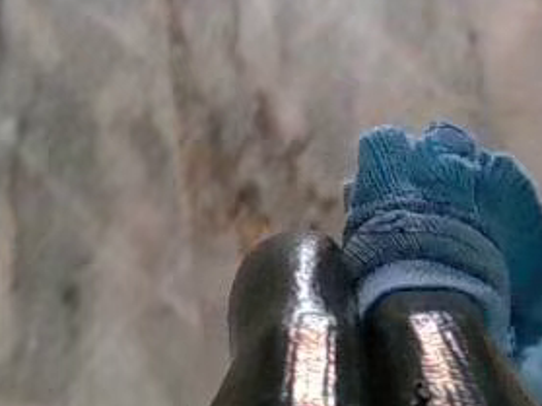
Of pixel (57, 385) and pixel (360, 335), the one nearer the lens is pixel (360, 335).
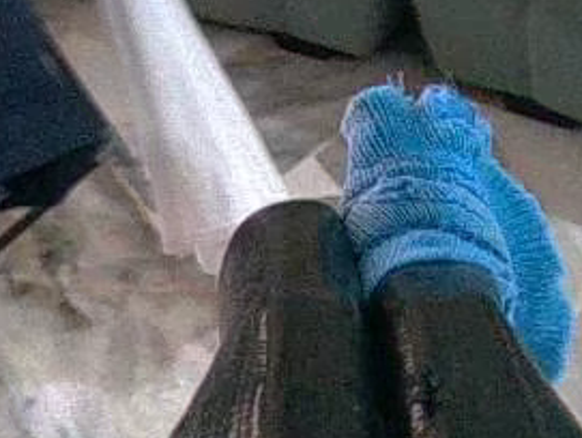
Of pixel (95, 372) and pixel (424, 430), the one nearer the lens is pixel (424, 430).
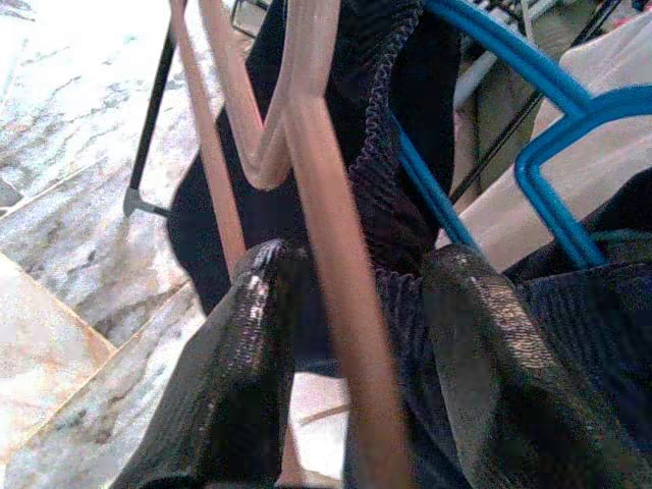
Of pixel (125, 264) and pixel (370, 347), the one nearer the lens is pixel (370, 347).
